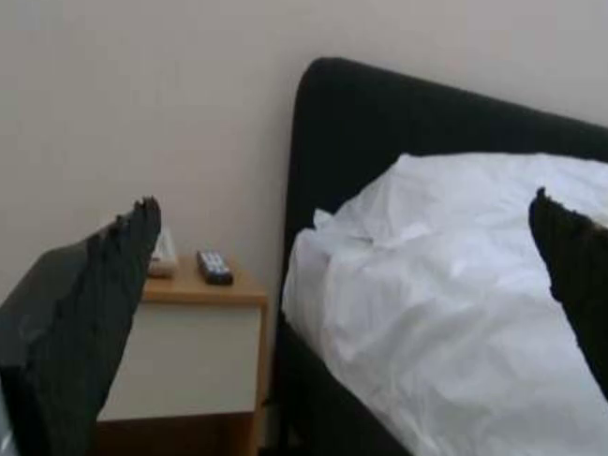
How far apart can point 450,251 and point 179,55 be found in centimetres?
69.3

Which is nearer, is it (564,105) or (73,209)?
(73,209)

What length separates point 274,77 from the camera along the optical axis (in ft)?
3.545

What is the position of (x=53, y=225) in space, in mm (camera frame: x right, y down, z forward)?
(-531, -5, 973)

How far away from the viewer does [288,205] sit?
1075 millimetres

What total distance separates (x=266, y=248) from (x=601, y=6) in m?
1.147

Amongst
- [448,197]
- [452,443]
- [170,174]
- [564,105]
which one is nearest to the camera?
[452,443]

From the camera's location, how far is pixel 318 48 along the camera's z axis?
110.4cm

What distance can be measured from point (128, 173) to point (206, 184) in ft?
0.558

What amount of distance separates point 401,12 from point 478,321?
843mm

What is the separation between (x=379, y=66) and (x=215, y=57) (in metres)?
0.416

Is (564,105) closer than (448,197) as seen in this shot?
No

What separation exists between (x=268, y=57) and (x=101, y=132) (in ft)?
1.285

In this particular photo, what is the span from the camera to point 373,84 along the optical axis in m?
1.078

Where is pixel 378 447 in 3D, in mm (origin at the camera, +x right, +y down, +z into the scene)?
(102, 222, 616)

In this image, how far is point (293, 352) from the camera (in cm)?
95.5

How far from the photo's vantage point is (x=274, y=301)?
1155 millimetres

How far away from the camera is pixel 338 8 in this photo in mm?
1106

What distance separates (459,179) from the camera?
2.780ft

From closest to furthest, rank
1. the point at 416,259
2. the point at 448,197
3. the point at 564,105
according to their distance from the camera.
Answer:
1. the point at 416,259
2. the point at 448,197
3. the point at 564,105

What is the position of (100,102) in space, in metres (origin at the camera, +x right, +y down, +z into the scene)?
(-0.434, -0.202, 0.974)

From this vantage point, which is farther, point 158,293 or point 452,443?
point 158,293

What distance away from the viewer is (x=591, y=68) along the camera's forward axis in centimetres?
136.7
